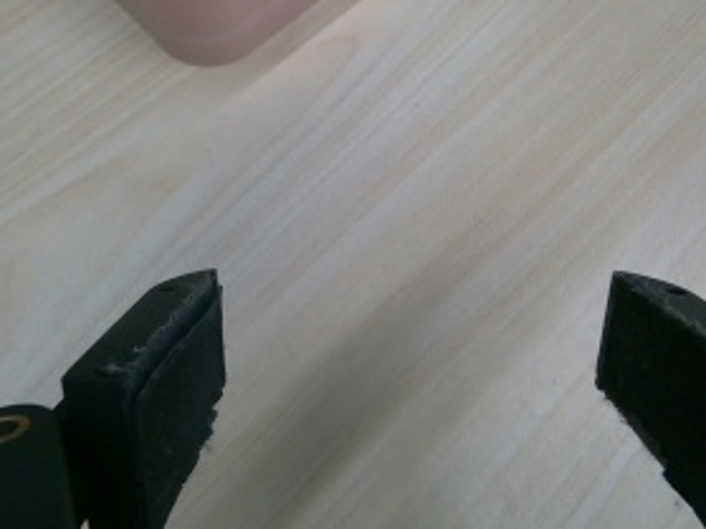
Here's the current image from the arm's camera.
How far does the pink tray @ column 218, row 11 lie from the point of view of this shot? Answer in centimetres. The camera is 16.8 cm from the pink tray @ column 218, row 11.
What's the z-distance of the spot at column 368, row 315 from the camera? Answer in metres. 0.168 m, roughly.
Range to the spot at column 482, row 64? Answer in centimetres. 19.2 cm or so.
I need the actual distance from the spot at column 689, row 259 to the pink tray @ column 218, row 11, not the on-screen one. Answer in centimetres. I get 16.8 cm.
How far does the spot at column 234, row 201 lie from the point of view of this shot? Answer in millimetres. About 176 mm from the camera.
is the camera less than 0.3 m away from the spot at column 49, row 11 Yes
